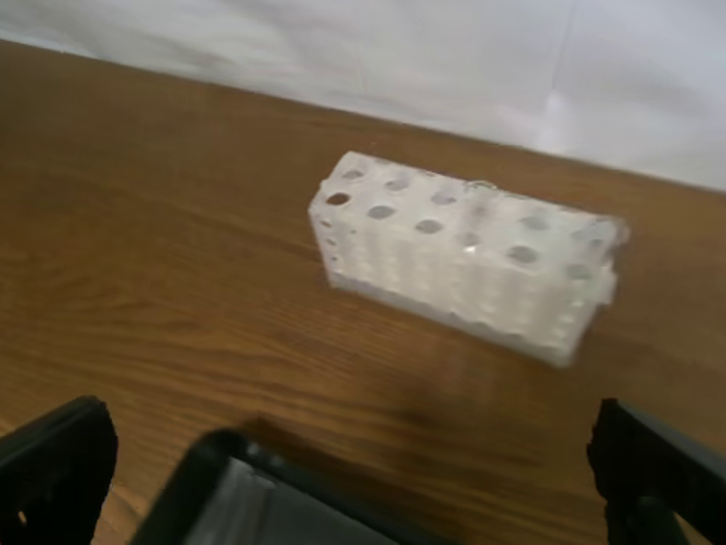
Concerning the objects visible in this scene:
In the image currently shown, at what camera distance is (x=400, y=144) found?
470mm

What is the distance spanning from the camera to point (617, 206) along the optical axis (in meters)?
0.40

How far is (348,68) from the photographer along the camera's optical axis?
46.2cm

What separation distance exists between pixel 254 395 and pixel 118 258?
19.1cm

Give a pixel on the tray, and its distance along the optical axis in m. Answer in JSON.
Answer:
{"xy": [248, 485], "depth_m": 0.302}

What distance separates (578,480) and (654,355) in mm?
103

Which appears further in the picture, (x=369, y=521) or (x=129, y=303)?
(x=129, y=303)

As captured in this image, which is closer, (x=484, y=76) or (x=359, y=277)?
(x=359, y=277)

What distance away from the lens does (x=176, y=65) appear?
1.848ft

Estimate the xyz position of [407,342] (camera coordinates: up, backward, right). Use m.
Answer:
(-0.051, -0.357, 0.032)

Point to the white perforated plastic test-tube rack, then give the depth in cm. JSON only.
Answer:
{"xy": [465, 253], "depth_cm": 29.2}

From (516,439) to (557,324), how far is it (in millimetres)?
76

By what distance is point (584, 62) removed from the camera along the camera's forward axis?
0.37 meters

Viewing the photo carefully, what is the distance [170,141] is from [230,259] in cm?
18.1

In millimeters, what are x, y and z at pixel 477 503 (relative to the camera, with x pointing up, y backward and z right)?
(-137, -293, 68)

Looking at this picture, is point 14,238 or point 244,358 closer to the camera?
point 244,358

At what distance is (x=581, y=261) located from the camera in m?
0.28

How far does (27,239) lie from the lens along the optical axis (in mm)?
455

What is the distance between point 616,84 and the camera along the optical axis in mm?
369
